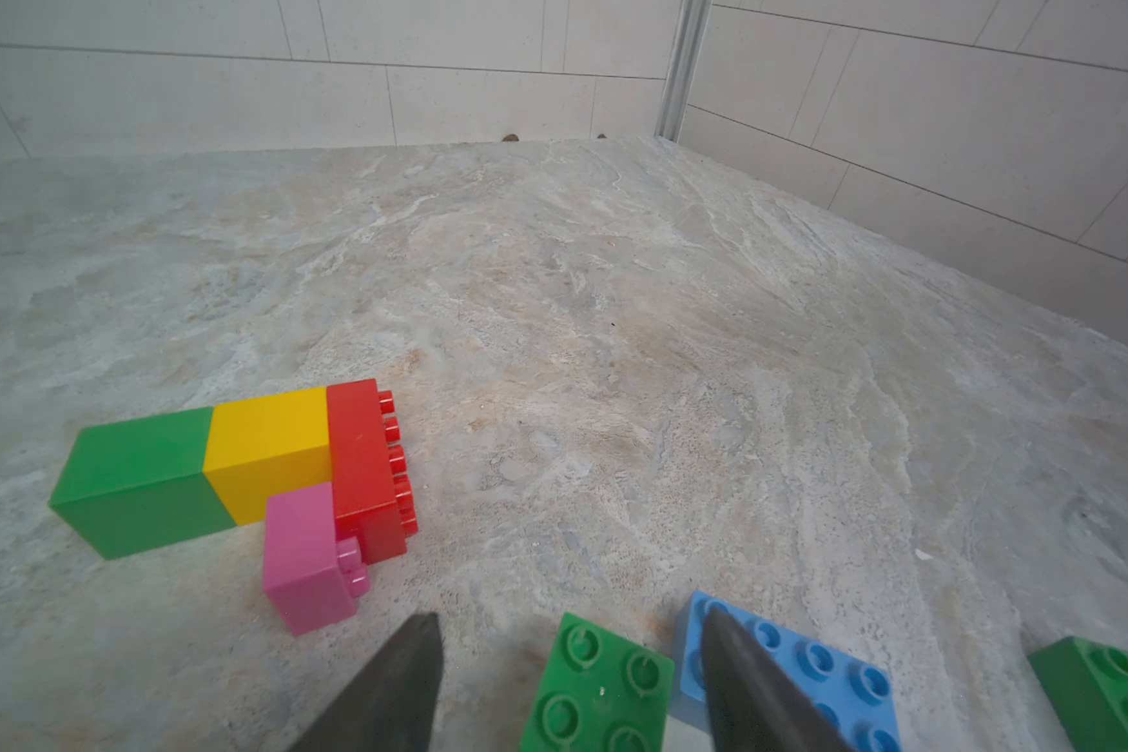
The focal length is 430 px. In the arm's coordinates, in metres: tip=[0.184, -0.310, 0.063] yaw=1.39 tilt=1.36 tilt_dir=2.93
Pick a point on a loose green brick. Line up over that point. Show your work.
Loose green brick: pixel (597, 692)
Where the gripper would land: (560, 672)
Offset right in the picture ≈ 0.009 m
Offset up in the picture ≈ -0.003 m
Picture right, in the arm's axes = (cos(yaw), sin(yaw)) = (cos(1.39), sin(1.39)) = (0.180, 0.984)
Picture up, in the arm's axes = (-sin(yaw), cos(yaw)) = (-0.984, 0.180)
Move = offset right * picture right + offset up * picture up = 0.009 * (0.180, 0.984) + (-0.003) * (-0.984, 0.180) = (0.005, 0.008) m
Target = tip + move = (0.184, -0.310) + (0.005, 0.008) = (0.189, -0.302) m
Length of the move = sqrt(0.005^2 + 0.008^2) = 0.009 m
Lined up to begin with (within 0.02 m)? 0.009 < 0.02, so yes
